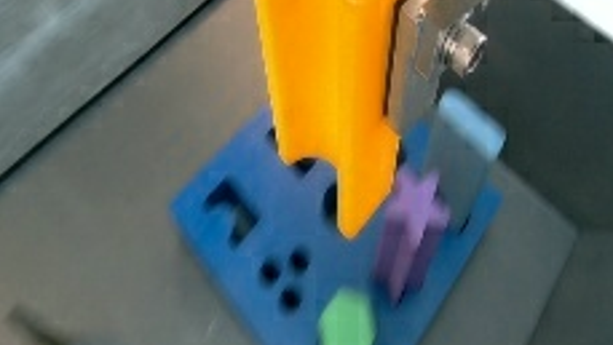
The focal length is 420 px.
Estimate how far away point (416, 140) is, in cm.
43.0
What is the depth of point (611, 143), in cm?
38.0
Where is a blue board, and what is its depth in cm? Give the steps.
Pixel: (266, 236)
Opposite edges: (187, 185), (423, 327)
Span in the image = sqrt((423 - 187)**2 + (327 - 185)**2) = 275 px
True span ~ 23.9 cm
Depth = focal length * true span / span in the image = 420 * 23.9 / 275 = 36.5 cm
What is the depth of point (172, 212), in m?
0.393
